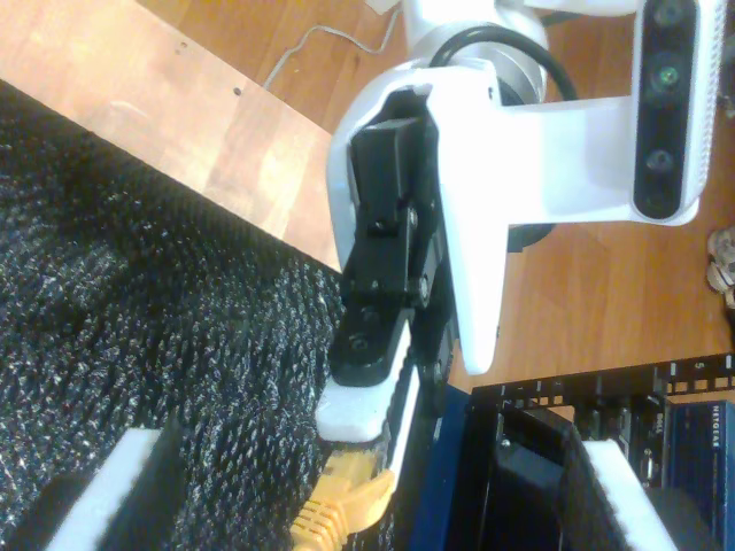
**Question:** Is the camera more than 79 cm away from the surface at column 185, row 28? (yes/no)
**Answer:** yes

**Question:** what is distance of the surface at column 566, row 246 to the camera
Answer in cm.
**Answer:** 209.9 cm

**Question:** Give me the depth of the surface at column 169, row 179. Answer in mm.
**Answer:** 500 mm

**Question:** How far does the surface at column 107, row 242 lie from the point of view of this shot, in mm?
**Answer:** 462 mm

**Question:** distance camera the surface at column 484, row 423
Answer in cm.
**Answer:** 68.4 cm

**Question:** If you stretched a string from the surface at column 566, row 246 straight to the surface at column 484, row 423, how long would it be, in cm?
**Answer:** 150.7 cm

